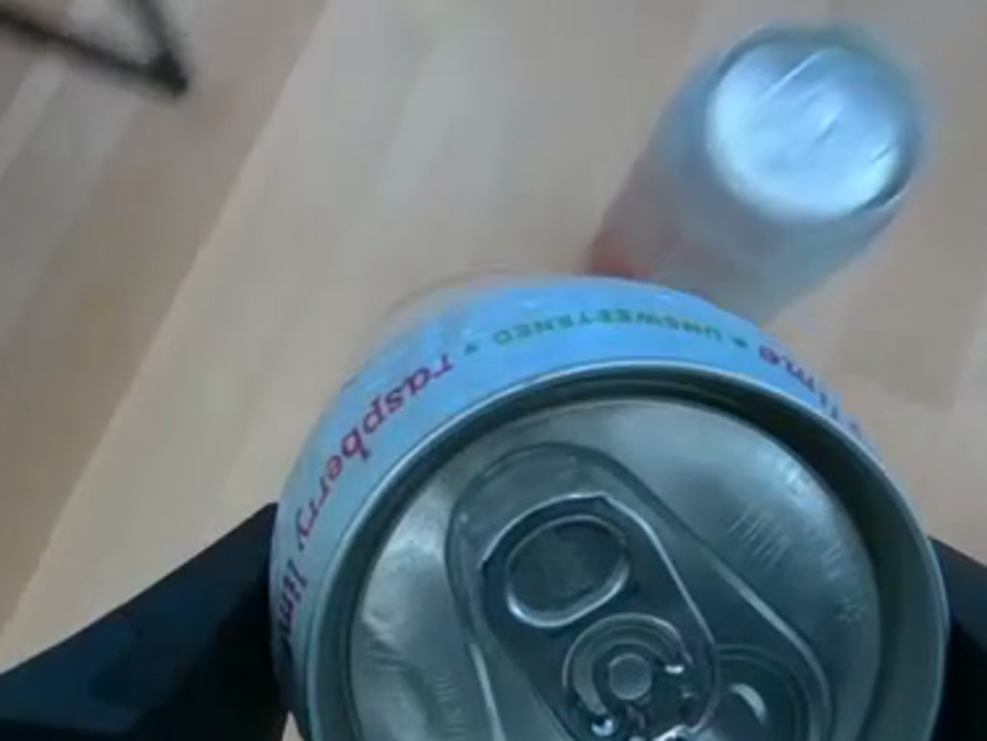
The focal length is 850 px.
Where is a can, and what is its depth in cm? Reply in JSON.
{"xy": [613, 606], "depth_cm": 7.9}
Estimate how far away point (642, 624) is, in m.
0.079
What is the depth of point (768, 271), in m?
0.214
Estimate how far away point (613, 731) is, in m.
0.079
